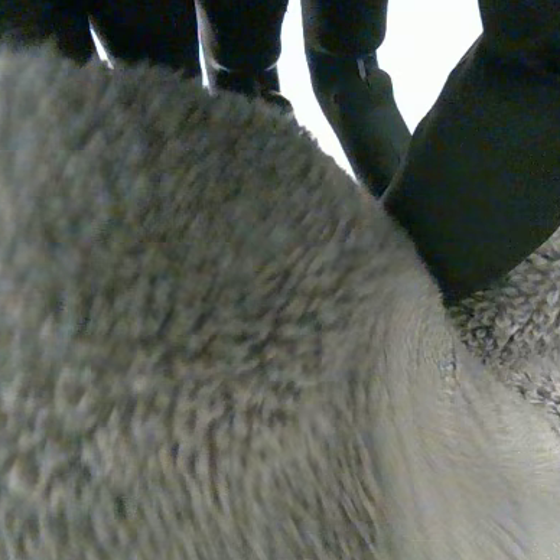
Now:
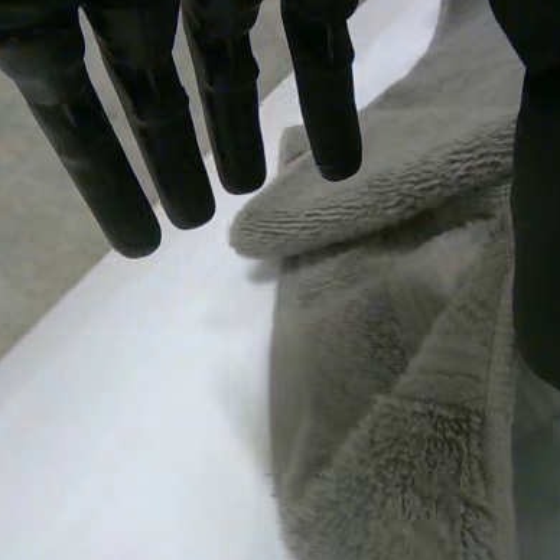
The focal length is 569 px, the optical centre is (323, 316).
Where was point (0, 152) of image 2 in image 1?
out of view
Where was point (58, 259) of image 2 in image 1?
out of view
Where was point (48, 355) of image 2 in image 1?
out of view
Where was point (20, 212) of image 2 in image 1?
out of view
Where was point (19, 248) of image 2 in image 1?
out of view
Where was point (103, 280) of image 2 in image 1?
out of view
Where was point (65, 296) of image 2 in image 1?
out of view
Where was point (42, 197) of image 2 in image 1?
out of view
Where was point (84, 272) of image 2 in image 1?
out of view
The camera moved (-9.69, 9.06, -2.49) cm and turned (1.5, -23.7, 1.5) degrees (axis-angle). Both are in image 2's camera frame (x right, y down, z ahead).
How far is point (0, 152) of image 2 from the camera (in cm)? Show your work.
Same point in image 1: out of view, so can't triangulate
Depth by eye ≈ 57.5 cm
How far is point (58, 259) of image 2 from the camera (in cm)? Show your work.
Same point in image 1: out of view, so can't triangulate
Depth by eye ≈ 62.9 cm
